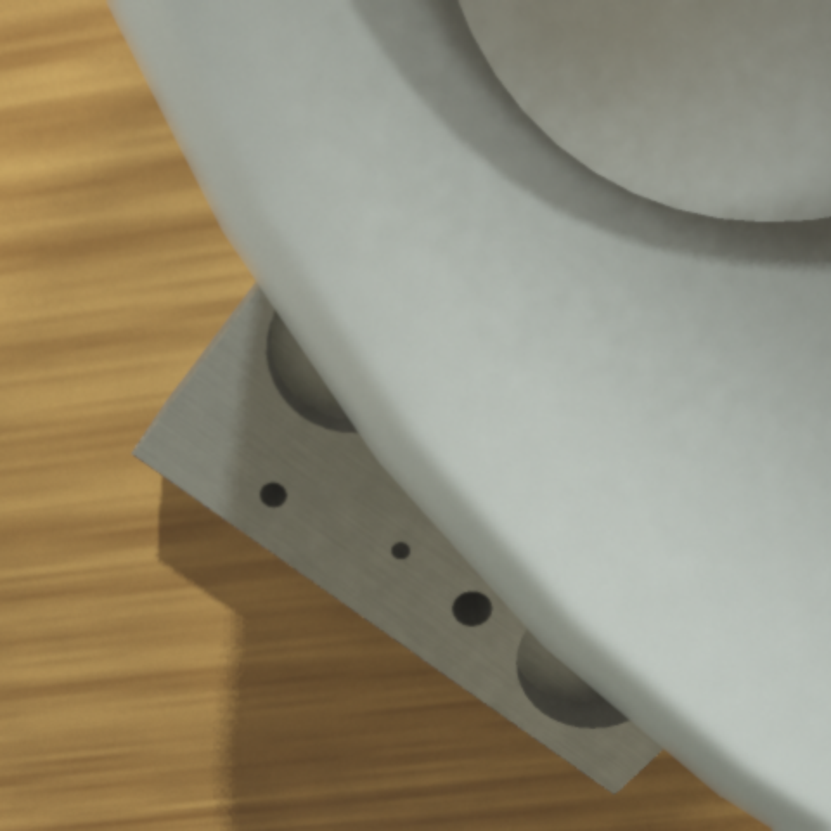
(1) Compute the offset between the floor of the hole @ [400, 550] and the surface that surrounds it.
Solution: Around 0.5 cm
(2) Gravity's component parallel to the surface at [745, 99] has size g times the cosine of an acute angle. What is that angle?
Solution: Around 90°
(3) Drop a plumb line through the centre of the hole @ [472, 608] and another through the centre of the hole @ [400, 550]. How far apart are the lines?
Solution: Around 2.0 cm
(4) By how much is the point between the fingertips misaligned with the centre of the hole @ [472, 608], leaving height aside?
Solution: Around 4.1 cm
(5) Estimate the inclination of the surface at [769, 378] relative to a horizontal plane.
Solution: Around 80°
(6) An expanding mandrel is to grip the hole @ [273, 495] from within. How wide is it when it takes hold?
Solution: Around 0.6 cm
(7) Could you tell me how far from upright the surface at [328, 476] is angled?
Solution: Around 90°
